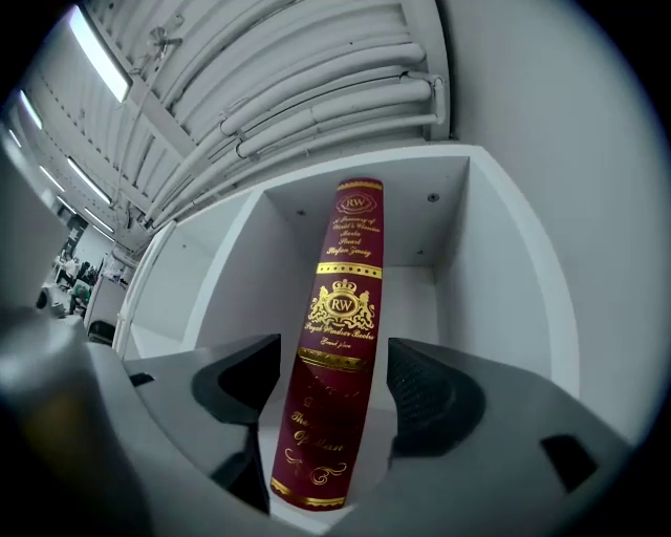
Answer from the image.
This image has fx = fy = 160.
Can you tell how far the red book at (338,346) is from the camera?
Answer: 9.5 centimeters
Find the depth of pixel (266,125).
Answer: 87.6 centimeters
How far away does pixel (204,265) sit from the point where this was shot?
Answer: 46.0 centimeters
In terms of depth, which comes first from the camera: pixel (414,194) or pixel (329,151)?
Answer: pixel (414,194)
Tell me the distance from the viewpoint to pixel (421,280).
Answer: 30.8 centimeters
